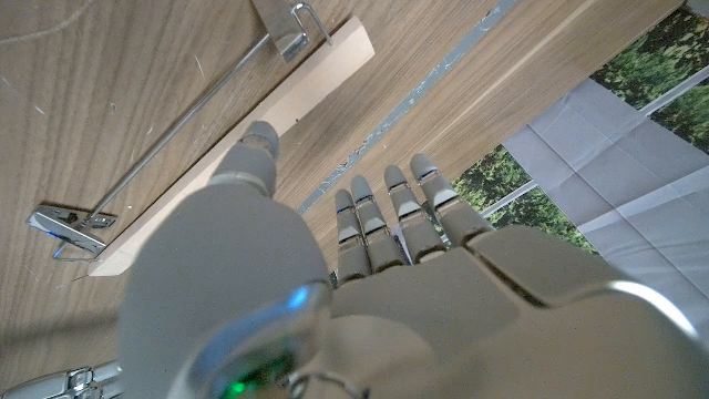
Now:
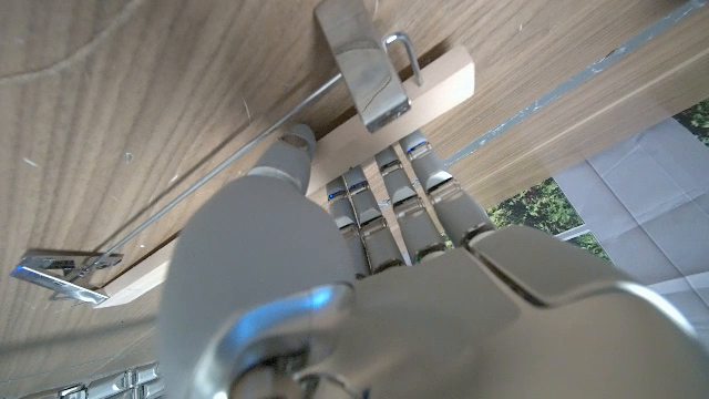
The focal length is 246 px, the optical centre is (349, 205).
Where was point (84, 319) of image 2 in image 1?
[82, 303]
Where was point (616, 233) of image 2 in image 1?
[558, 182]
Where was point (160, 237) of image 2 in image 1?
[144, 198]
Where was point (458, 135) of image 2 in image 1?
[385, 93]
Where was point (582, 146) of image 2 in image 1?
[514, 108]
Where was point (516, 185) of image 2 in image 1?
[469, 152]
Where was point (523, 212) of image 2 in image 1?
[481, 178]
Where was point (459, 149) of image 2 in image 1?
[392, 107]
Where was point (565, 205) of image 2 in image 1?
[515, 166]
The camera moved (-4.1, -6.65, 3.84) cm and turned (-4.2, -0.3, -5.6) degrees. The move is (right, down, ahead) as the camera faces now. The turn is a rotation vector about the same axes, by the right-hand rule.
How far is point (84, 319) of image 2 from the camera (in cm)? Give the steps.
Same point in image 1: (82, 303)
Lens distortion: small, but non-square pixels can throw off triangulation
Estimated depth ≈ 29.2 cm
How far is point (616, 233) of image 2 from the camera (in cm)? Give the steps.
Same point in image 1: (558, 182)
Lens distortion: small
Corrected for the turn = (558, 182) rotated by (4.2, 0.3, 5.6) degrees = (564, 184)
Parallax in x = 564 − 616 = -52 px
Pixels from centre = 564 − 349 = 215 px
Depth = (focal length × move right − pixels from centre × move ahead) ÷ parallax = (246 × (-4.1) − 215 × 3.84) ÷ (-52) = (-1008.6 − 825.6) ÷ (-52) = -1834.2 ÷ (-52) = 35.3 cm
